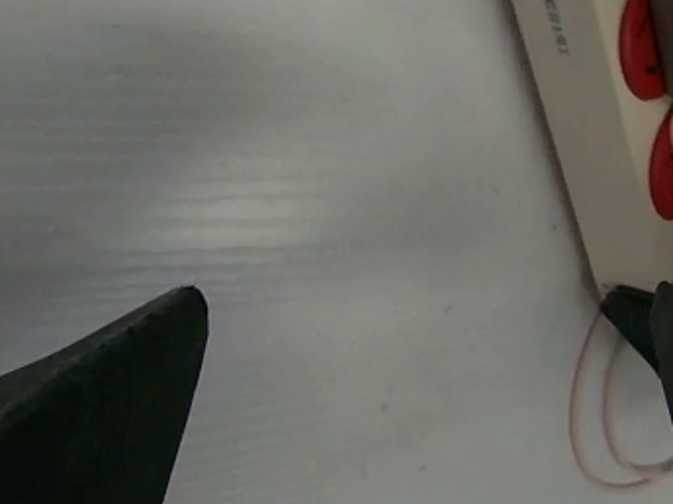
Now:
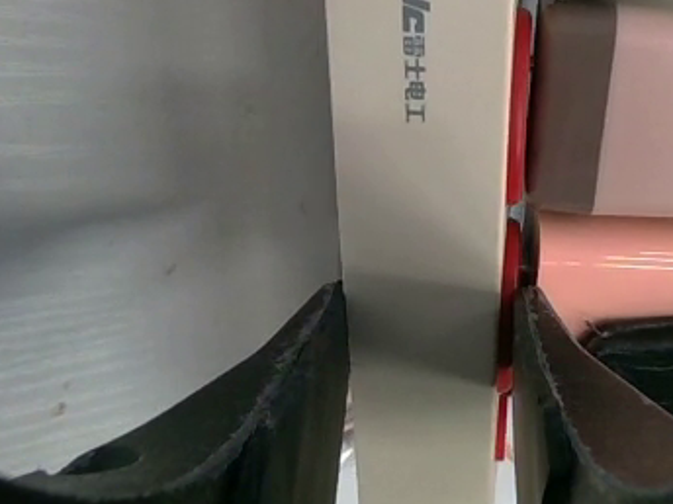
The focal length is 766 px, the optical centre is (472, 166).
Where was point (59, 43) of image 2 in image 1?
[403, 149]
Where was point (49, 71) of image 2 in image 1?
[397, 167]
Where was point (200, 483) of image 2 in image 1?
on the gripper
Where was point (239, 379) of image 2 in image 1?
on the gripper
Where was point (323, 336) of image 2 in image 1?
on the gripper
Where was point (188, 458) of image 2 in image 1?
on the gripper
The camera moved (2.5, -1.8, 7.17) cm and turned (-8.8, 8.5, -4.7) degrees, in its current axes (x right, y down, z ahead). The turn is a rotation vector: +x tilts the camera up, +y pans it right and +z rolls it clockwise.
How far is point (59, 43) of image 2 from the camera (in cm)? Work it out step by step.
In image 1: (403, 149)
Lens distortion: small
With the camera's turn undone = (403, 149) rotated by (8.8, -8.5, 4.7) degrees = (291, 17)
Shift in x = 291 - 59 = 232 px
Pixels from centre = 291 - 472 = -181 px
Depth = (focal length * move right - pixels from centre * move ahead) / shift = (766 * 2.5 - (-181) * 7.17) / 232 = (1915 - (-1297.77)) / 232 = 3212.77 / 232 = 13.8 cm
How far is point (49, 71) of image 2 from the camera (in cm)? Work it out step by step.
In image 1: (397, 167)
Lens distortion: small
With the camera's turn undone = (397, 167) rotated by (8.8, -8.5, 4.7) degrees = (283, 36)
Shift in x = 283 - 49 = 234 px
Pixels from centre = 283 - 472 = -189 px
Depth = (focal length * move right - pixels from centre * move ahead) / shift = (766 * 2.5 - (-189) * 7.17) / 234 = (1915 - (-1355.13)) / 234 = 3270.13 / 234 = 14.0 cm
